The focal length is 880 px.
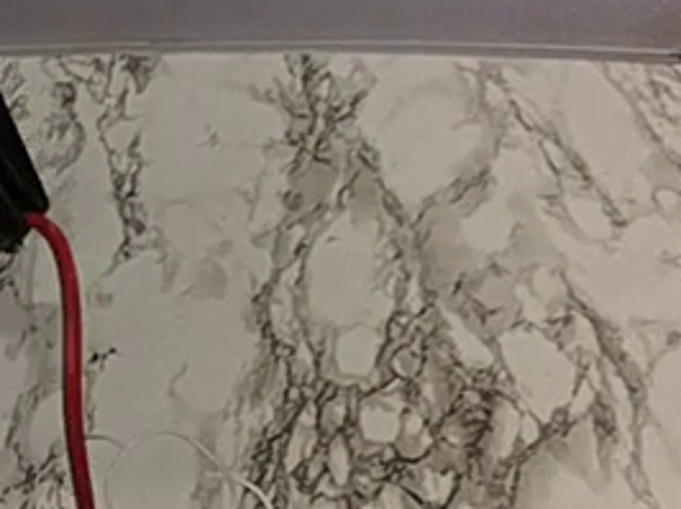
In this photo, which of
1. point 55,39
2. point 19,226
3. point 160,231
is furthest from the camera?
point 55,39

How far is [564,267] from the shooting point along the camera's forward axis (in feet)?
1.75

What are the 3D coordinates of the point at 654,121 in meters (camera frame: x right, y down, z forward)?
(0.236, -0.095, 0.631)

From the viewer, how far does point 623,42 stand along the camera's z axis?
74.9 cm

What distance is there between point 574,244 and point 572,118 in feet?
0.38

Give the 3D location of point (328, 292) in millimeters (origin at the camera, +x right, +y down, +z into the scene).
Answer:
(-6, 22, 500)

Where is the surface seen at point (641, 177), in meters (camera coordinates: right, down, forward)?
(0.210, -0.050, 0.592)

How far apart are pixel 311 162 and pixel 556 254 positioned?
166 mm

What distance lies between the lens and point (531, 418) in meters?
0.47

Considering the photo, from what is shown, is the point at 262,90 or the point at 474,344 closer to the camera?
the point at 474,344

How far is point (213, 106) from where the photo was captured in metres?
0.58

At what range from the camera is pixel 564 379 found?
48.4 centimetres

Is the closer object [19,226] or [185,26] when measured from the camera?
[19,226]

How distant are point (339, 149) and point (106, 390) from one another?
22.4cm

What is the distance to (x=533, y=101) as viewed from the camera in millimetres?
627

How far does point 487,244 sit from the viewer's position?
53.7 centimetres

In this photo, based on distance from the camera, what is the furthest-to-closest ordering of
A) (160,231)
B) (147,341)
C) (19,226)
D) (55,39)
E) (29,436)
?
(55,39) → (160,231) → (147,341) → (29,436) → (19,226)

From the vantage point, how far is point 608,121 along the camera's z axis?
622 mm

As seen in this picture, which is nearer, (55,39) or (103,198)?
(103,198)

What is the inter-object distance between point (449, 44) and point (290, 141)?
0.21 meters

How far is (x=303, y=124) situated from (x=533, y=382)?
229 mm

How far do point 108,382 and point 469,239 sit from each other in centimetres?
23.2

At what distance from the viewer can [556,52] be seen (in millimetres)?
694
